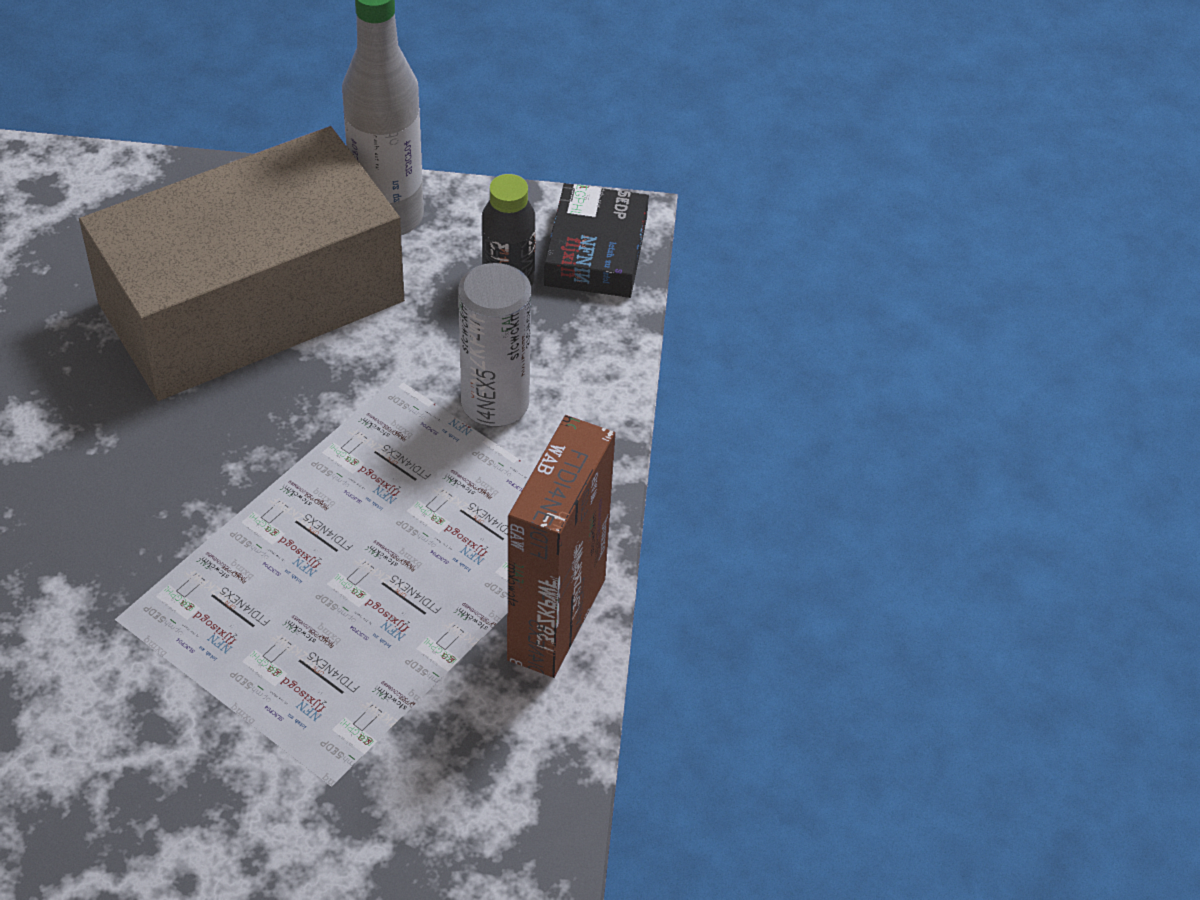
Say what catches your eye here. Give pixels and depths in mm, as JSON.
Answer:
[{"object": "box", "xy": [596, 240], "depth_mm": 1662}]

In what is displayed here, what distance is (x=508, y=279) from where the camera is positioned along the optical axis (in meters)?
1.486

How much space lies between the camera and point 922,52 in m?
3.190

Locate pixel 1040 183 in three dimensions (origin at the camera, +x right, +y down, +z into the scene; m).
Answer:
(0.652, -0.394, 3.015)

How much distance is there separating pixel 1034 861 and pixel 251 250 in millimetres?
1249

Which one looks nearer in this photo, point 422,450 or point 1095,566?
point 422,450

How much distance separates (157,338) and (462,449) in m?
0.243

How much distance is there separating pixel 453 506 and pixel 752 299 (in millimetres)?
1387

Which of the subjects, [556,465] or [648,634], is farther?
[648,634]

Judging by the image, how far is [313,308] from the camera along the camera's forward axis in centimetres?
159.5

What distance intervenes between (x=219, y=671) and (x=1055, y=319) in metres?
1.716

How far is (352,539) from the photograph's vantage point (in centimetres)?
150.0

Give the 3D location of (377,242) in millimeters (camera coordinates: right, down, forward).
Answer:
(-173, -161, 1581)

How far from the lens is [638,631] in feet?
8.185

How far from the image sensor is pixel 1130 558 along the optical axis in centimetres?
259.2

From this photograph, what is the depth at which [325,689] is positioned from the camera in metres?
1.419

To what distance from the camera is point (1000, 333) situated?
2825 millimetres

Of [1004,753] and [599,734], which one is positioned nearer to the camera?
[599,734]
